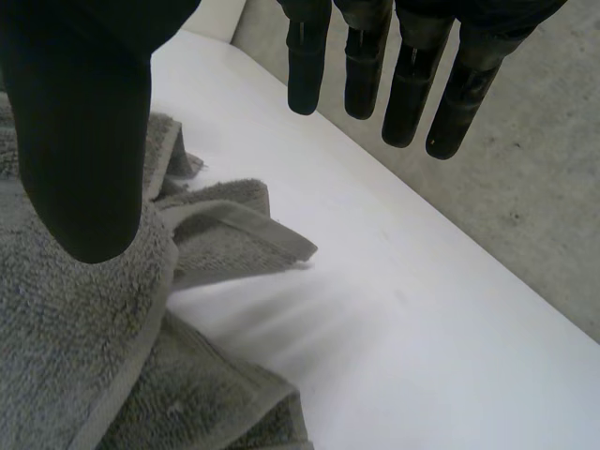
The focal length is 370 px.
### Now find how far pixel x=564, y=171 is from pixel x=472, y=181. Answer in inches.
~5.3in

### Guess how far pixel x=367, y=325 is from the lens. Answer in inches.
~13.0in

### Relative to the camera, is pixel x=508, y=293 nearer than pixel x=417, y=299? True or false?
False

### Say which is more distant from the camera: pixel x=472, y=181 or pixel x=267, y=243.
Pixel x=472, y=181

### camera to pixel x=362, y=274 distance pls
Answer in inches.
~15.2in

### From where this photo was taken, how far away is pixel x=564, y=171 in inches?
~22.3in

